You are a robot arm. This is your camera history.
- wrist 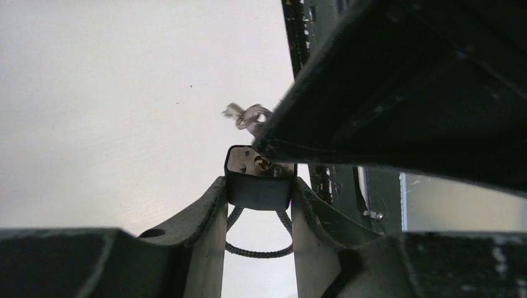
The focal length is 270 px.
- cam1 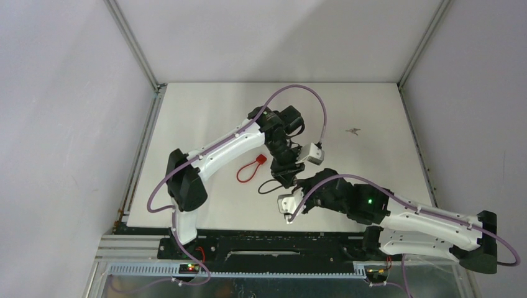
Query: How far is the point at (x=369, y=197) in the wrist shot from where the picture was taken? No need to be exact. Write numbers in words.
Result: Sixteen inches
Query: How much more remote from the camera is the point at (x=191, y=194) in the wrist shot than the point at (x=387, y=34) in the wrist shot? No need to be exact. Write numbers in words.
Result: Ten inches
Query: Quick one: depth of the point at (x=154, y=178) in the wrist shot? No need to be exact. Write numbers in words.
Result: Twelve inches
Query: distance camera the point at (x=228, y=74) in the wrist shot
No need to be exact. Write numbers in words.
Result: Eleven inches
